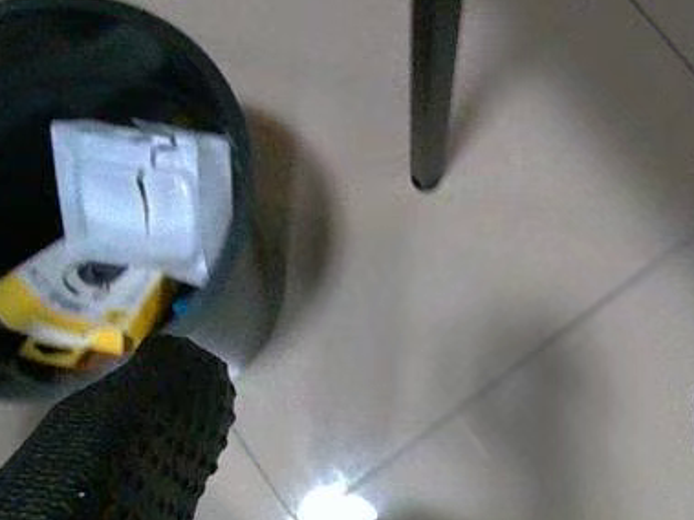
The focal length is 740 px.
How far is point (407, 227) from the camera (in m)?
0.665
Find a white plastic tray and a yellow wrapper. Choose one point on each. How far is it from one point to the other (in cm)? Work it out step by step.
White plastic tray: pixel (136, 191), depth ≈ 52.0 cm
Yellow wrapper: pixel (74, 308), depth ≈ 51.6 cm
Offset in the image plane ≈ 9.3 cm
Depth offset = 52.0 − 51.6 = 0.4 cm
Straight-line distance = √(offset in the image plane² + depth offset²) = √(9.3² + 0.4²) = 9.3 cm
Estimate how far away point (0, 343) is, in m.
0.509
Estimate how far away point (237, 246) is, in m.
0.461
